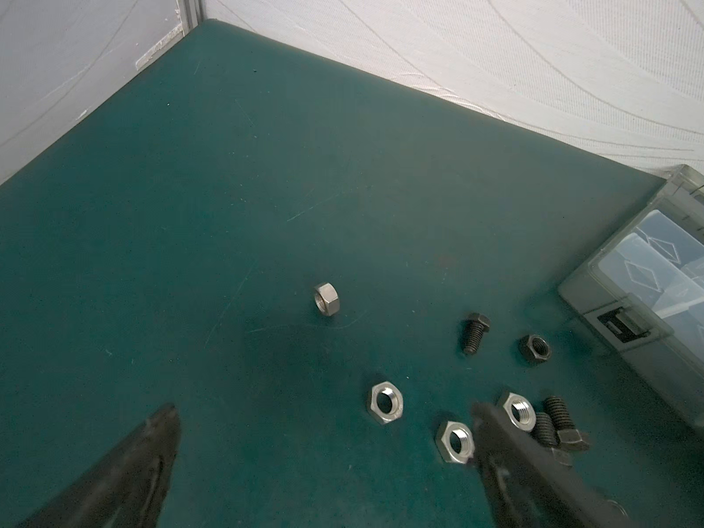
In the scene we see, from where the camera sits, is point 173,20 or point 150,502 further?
point 173,20

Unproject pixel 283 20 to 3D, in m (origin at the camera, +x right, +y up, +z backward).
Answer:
(-0.111, 0.364, -0.453)

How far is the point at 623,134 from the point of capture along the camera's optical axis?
0.468 m

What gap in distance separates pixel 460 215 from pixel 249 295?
0.811 feet

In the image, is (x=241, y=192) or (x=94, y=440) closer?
(x=94, y=440)

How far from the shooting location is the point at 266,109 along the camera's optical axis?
1.213 ft

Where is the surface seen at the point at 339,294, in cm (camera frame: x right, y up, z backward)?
(-1.2, -2.5, -26.3)

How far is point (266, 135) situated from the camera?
34.5cm

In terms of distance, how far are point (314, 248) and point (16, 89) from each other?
33.2cm

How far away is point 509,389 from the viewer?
0.257 metres

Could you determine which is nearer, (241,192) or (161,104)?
(241,192)

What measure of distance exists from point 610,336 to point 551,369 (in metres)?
0.073

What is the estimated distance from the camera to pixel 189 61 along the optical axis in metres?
0.386

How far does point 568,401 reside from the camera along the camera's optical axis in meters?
0.264

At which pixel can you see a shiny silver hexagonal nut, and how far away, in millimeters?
(519,412), 241 millimeters

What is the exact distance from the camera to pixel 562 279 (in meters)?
0.334

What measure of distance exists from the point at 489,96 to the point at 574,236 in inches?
9.26

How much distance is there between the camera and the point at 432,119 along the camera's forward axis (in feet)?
1.436
